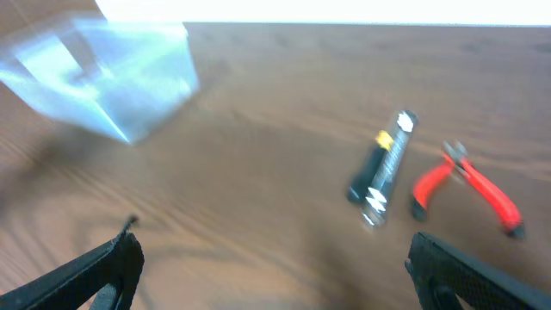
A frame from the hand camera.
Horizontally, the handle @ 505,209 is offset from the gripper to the right.
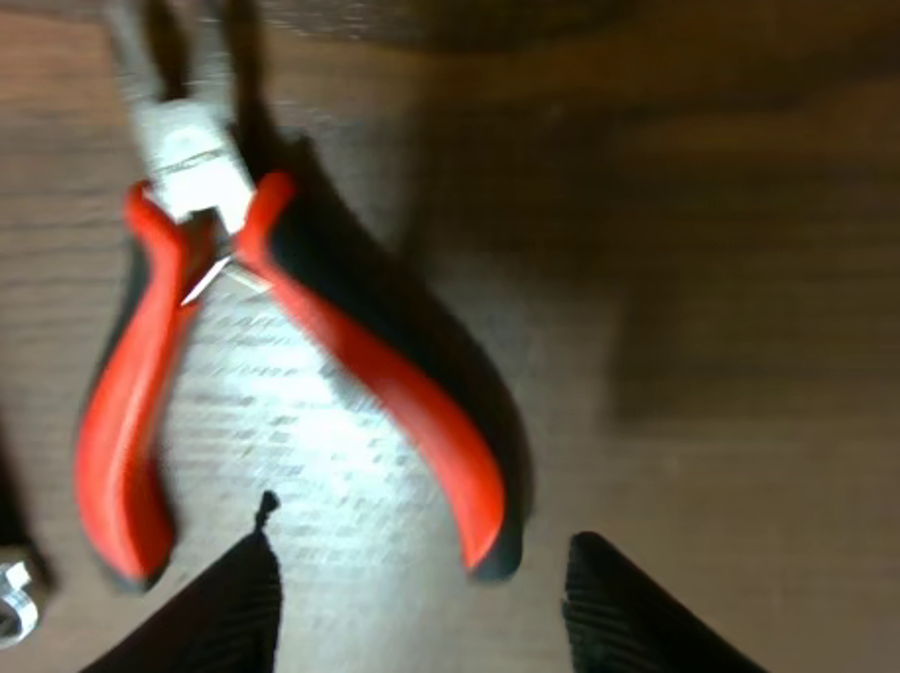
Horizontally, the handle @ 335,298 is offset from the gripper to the left.
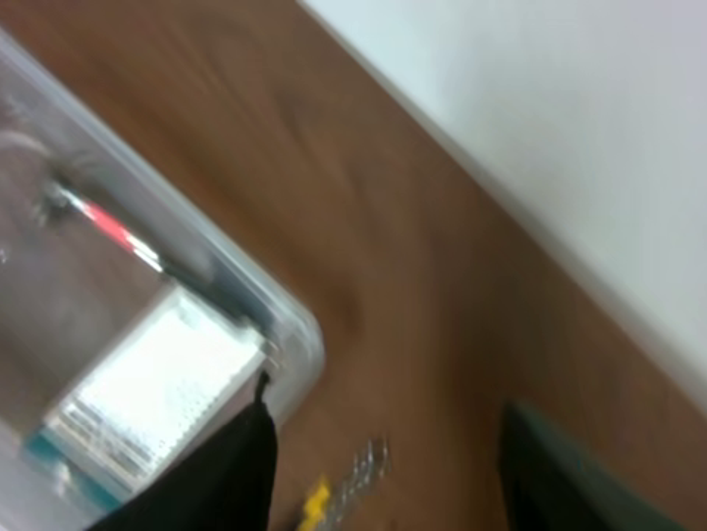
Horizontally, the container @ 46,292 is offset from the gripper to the left.
